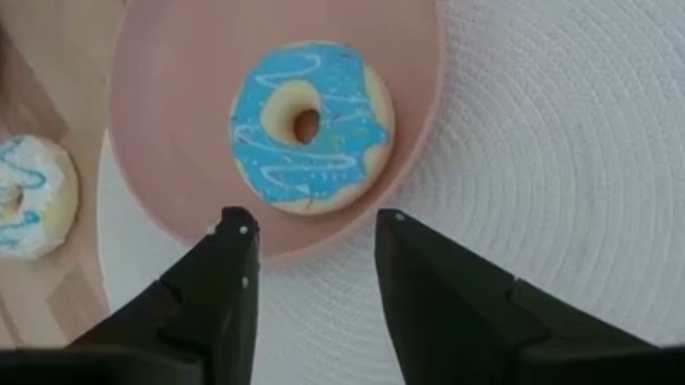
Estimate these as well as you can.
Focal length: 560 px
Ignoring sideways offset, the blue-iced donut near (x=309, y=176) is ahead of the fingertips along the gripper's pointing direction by 13.4 cm.
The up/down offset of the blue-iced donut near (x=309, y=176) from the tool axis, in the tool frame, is 5.1 cm down.
